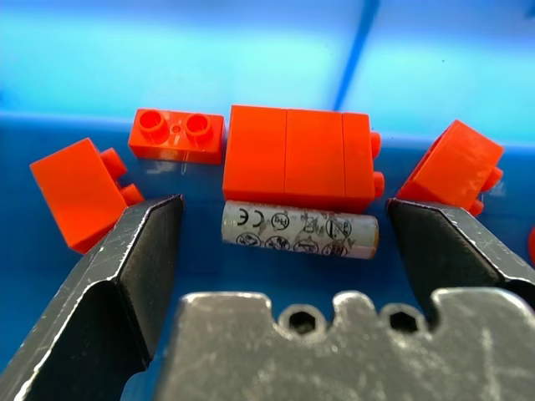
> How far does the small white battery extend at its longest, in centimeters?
4.6 centimeters
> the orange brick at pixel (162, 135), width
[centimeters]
1.6 centimeters
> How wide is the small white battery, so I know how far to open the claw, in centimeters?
1.2 centimeters
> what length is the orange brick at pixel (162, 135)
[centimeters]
3.0 centimeters
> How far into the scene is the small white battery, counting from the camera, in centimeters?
9.5 centimeters
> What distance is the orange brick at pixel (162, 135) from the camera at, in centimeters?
10.7 centimeters
